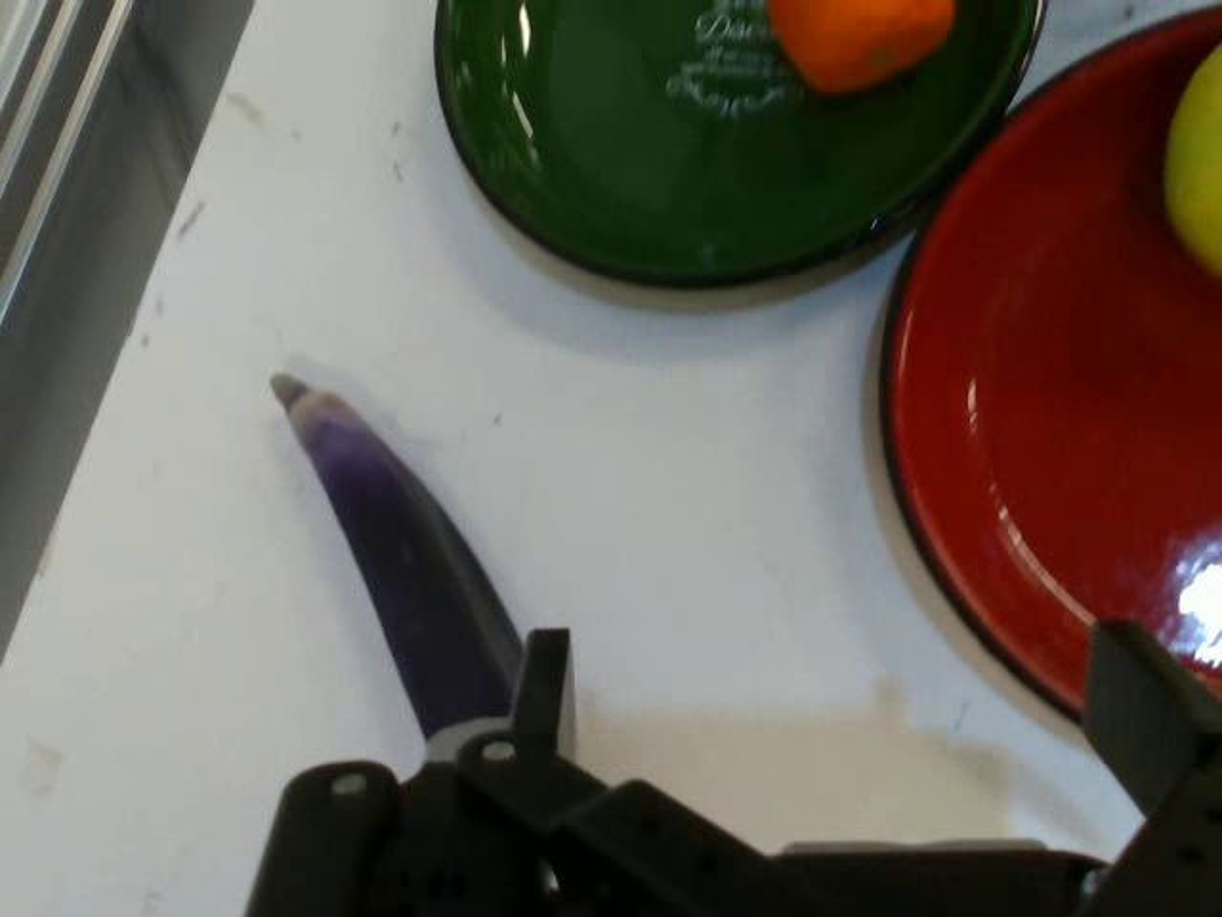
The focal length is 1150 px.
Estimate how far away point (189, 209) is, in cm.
50.7
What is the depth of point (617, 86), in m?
0.458
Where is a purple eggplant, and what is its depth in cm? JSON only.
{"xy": [455, 644], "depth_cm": 39.2}
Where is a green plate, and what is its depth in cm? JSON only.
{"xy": [646, 134], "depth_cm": 45.1}
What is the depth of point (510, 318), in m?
0.453
